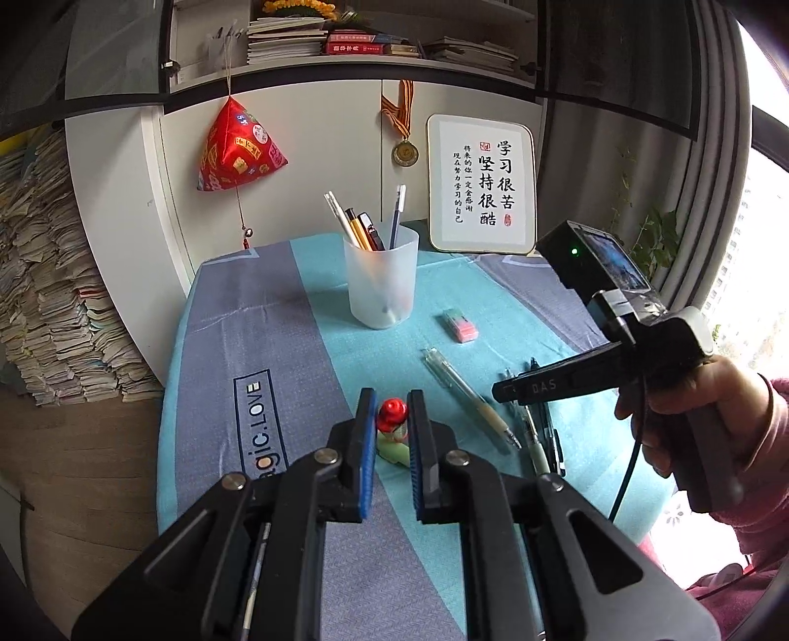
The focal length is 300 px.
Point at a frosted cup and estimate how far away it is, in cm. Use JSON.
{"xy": [382, 279], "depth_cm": 29.1}
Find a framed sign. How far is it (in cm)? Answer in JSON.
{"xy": [483, 190], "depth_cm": 45.2}
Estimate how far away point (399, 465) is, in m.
0.21
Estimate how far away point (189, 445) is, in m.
0.20
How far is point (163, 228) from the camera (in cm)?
51.0
